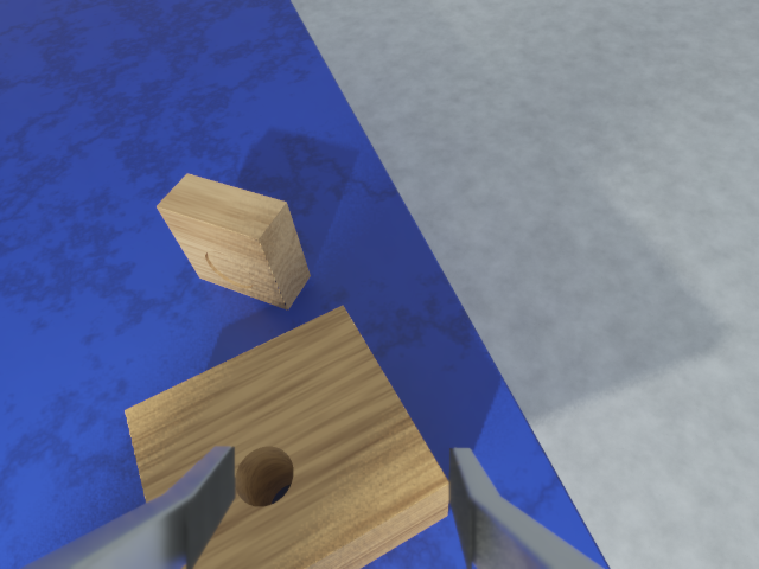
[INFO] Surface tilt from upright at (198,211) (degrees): 90
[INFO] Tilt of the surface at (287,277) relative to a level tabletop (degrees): 90
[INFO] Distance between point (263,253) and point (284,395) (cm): 11.9
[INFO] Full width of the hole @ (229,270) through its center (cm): 4.7
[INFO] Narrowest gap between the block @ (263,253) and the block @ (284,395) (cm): 7.3
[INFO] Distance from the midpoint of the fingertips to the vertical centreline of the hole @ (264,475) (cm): 8.7
